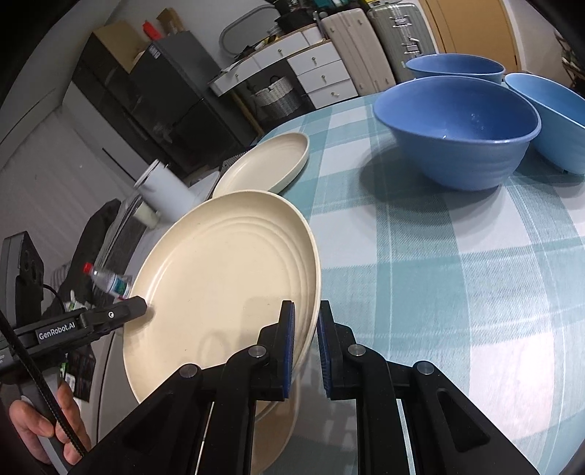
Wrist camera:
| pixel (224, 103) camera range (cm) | 155.6 |
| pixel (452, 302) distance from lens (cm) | 13.5 |
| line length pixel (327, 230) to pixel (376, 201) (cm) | 6.1 |
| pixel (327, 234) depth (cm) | 23.0 |
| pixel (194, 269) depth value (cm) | 18.6 |
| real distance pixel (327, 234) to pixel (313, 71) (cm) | 155.1 |
